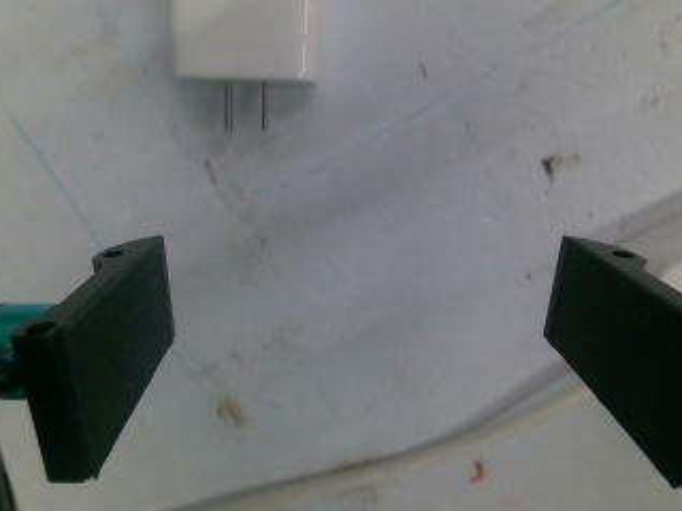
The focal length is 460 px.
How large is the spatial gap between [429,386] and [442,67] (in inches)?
4.95

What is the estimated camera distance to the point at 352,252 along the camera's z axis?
0.595 ft

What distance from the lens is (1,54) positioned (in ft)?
0.54

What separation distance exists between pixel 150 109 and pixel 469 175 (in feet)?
0.40

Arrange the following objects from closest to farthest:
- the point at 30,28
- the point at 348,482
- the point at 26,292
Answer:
1. the point at 30,28
2. the point at 26,292
3. the point at 348,482

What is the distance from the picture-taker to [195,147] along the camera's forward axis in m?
0.17

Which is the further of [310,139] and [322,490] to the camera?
[322,490]

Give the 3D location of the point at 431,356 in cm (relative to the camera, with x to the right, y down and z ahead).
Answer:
(3.7, 4.2, 19.2)

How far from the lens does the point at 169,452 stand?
20.7cm

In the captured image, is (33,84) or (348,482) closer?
(33,84)

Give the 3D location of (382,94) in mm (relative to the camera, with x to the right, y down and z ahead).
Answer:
(15, -58, 167)

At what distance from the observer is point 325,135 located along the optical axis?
6.70 inches

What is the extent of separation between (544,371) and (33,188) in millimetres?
219

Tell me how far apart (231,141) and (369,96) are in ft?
0.18

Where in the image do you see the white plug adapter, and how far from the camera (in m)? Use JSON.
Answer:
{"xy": [246, 39], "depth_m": 0.157}

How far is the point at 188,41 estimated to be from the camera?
0.512 ft

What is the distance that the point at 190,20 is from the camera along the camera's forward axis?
0.16m

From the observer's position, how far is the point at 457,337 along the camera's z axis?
19.0cm
